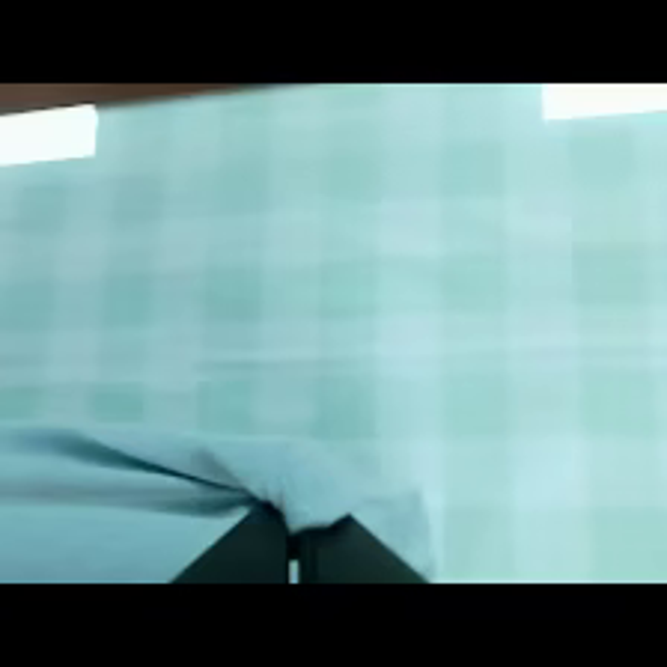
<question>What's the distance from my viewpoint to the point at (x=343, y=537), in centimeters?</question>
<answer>15.4</answer>
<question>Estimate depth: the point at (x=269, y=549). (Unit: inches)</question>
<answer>5.8</answer>
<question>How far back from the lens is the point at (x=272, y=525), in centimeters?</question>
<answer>16.2</answer>
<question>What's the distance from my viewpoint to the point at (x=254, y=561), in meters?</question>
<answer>0.141</answer>
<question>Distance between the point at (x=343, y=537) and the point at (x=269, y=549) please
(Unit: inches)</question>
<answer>0.7</answer>
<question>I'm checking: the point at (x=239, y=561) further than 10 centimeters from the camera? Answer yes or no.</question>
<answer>yes</answer>
